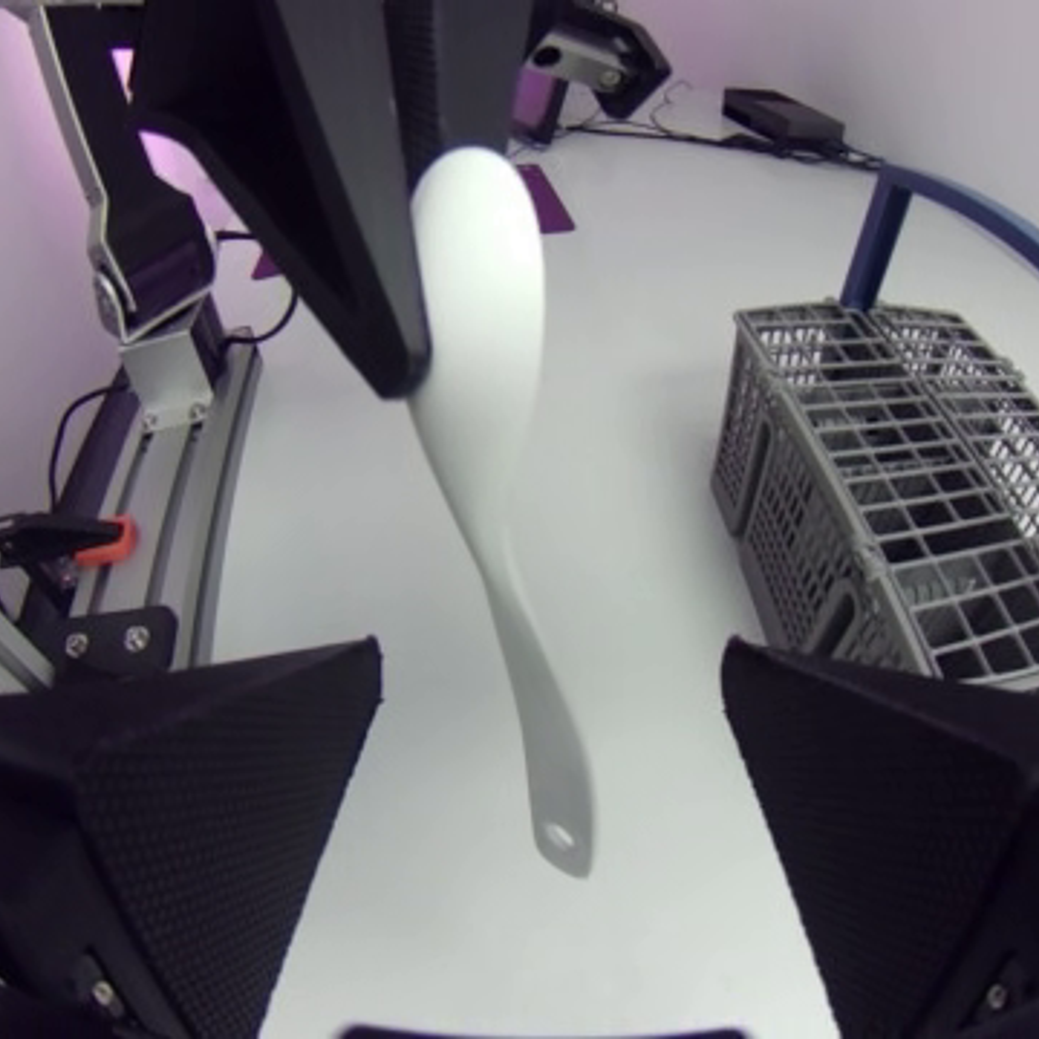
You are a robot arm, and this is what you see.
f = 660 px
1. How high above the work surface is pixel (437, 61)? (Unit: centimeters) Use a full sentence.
Measured up from the work surface, pixel (437, 61) is at 27.4cm.
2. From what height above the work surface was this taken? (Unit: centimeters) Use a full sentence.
The lens's height over the work surface is 28.7cm.
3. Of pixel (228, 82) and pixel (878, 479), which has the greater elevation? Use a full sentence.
The one that's higher is pixel (228, 82).
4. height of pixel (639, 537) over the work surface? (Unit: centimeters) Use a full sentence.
Measured up from the work surface, pixel (639, 537) is at 0.0cm.
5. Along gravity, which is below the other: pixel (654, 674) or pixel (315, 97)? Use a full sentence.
The one that's lower is pixel (654, 674).
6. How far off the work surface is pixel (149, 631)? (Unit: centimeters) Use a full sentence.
Relative to the work surface, the height of pixel (149, 631) is 4.7cm.
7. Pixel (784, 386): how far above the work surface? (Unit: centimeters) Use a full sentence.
Pixel (784, 386) is 11.7cm above the work surface.
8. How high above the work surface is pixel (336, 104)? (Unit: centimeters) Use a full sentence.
Pixel (336, 104) is 27.2cm above the work surface.
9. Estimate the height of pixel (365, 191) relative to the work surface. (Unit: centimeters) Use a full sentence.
Relative to the work surface, the height of pixel (365, 191) is 26.2cm.
